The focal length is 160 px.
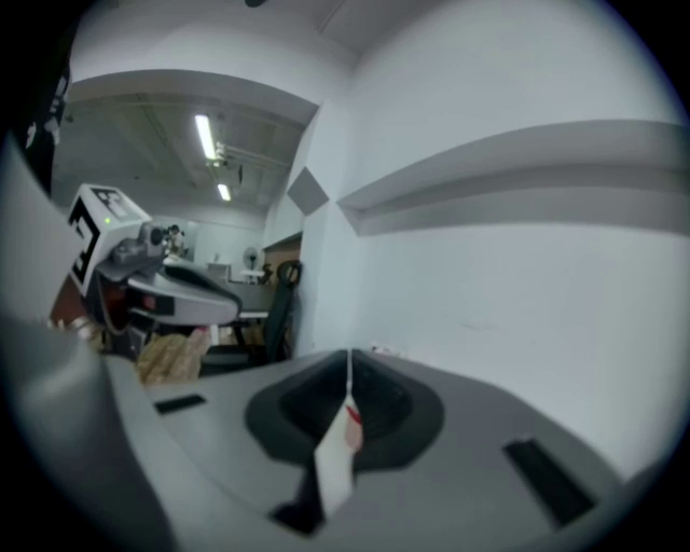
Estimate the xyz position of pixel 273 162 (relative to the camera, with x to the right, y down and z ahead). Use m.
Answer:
(-1.310, -1.913, 2.386)

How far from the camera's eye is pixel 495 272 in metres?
0.34

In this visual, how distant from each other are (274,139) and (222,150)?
2.850 feet

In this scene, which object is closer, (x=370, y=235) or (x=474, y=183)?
(x=474, y=183)

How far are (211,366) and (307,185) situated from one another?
40.80 inches

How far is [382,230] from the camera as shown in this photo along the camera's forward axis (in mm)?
704

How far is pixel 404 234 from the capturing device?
0.60m

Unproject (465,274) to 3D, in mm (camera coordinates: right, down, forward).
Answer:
(331, 8, 405)

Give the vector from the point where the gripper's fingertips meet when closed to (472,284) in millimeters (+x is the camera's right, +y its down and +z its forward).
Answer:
(349, -19, 278)

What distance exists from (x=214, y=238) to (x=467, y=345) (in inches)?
279.76

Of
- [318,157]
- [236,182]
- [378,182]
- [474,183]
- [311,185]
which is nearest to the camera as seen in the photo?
[474,183]

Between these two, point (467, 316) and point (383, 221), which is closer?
point (467, 316)

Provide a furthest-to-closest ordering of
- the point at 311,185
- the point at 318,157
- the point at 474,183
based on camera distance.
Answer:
the point at 311,185 > the point at 318,157 > the point at 474,183

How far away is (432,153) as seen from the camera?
331 mm

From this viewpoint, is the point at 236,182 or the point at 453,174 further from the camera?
the point at 236,182

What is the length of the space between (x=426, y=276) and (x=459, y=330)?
0.20m

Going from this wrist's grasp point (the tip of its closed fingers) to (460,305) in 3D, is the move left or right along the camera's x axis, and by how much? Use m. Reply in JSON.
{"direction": "right", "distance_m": 0.328}

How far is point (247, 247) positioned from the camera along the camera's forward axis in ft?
18.35

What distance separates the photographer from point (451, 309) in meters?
0.43

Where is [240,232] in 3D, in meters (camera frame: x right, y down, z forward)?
(-4.053, -1.485, 5.418)

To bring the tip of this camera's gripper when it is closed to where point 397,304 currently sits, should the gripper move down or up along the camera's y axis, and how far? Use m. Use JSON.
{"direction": "down", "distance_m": 0.073}

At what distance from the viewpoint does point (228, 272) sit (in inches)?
205.62

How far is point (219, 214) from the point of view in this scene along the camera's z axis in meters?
4.92

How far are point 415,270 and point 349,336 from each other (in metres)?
0.51

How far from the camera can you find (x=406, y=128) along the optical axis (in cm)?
40.1

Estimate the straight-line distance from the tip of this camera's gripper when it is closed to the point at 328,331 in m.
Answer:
0.74

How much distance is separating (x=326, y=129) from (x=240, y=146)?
319.7 centimetres
